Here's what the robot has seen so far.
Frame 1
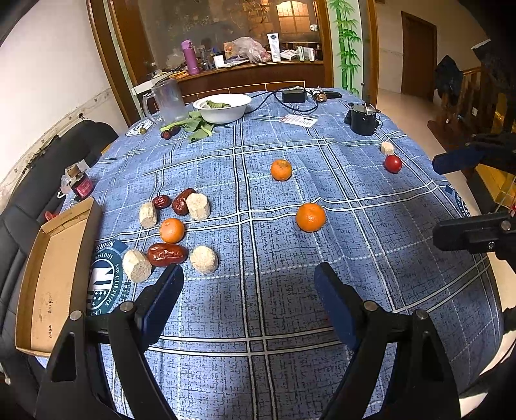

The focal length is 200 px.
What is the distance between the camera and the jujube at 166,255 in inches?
8.2 in.
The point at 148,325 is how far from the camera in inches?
Looks like 2.5 in.
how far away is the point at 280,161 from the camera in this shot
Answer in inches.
The camera is 11.1 in from the point at 280,161.
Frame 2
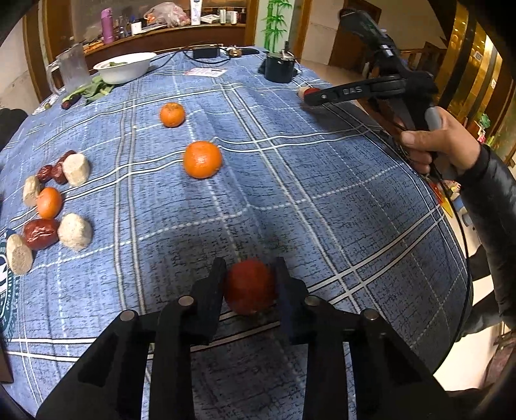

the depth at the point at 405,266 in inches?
The point at 405,266 sits about 5.1 in away.
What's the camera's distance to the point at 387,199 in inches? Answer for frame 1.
Maybe 9.2 in.
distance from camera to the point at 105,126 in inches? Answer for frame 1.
Around 43.2 in.
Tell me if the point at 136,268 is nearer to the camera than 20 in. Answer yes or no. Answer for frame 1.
Yes.
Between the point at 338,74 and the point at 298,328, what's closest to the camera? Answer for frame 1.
The point at 298,328 is nearer.
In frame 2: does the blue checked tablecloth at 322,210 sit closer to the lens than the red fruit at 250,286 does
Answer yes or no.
No.
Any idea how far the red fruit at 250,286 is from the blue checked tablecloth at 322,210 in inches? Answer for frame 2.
Best guess: 3.8 in.
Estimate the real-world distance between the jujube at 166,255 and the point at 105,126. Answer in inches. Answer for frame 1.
I get 58.5 in.
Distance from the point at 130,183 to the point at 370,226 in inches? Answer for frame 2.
roughly 8.7 in
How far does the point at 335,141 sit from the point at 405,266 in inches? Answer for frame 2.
Roughly 6.5 in.
